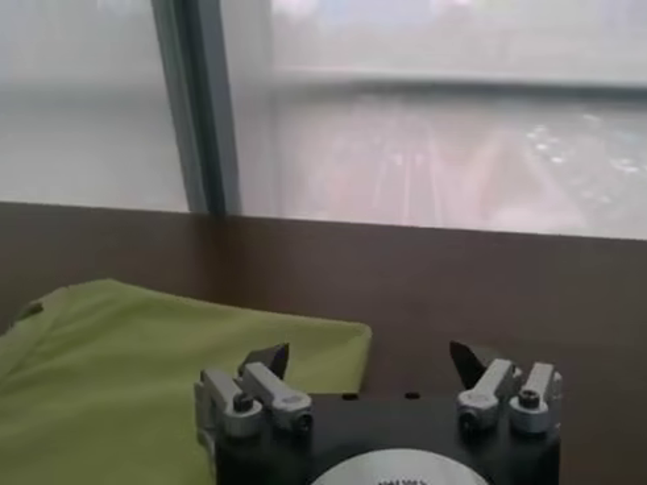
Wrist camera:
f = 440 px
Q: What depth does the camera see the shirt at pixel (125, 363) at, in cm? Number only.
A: 34
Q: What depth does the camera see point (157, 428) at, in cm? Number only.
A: 28
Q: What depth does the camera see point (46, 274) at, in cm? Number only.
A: 47
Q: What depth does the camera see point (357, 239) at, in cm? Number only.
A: 51
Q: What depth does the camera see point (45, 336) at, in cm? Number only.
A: 36
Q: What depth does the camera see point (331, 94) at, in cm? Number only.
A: 68
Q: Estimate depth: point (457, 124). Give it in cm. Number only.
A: 66
